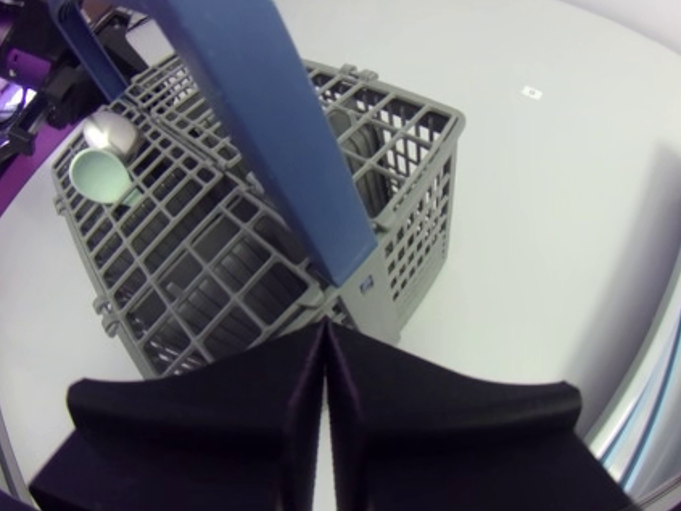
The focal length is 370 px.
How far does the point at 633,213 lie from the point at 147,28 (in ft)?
3.093

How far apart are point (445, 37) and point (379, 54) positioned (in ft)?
0.268

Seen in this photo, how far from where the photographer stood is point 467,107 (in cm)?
29.1

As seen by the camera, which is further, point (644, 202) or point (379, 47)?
point (379, 47)

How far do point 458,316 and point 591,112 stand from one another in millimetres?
236

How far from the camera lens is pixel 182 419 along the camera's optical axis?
0.037 m

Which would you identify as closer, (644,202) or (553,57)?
(644,202)

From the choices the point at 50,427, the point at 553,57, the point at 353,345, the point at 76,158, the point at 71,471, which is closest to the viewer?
the point at 71,471

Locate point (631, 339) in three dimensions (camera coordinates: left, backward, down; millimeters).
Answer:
(-183, -172, 56)

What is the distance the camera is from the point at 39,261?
1.096 ft

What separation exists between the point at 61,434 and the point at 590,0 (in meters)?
0.805

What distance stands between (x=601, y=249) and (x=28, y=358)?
0.524 m

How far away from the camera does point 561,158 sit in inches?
9.66

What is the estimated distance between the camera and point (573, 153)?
24.4 cm

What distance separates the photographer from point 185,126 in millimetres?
163

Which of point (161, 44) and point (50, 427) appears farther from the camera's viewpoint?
point (161, 44)

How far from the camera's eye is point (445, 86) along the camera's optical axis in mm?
310

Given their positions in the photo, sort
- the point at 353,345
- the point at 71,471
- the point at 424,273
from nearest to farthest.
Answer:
the point at 71,471, the point at 353,345, the point at 424,273

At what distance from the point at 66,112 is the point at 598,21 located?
60.0 centimetres

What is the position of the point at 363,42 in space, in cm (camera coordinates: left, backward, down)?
(-2.8, -37.6, -24.7)

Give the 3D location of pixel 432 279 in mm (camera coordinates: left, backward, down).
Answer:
(-55, -215, 15)

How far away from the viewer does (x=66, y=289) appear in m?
0.300

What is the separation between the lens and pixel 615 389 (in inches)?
6.38
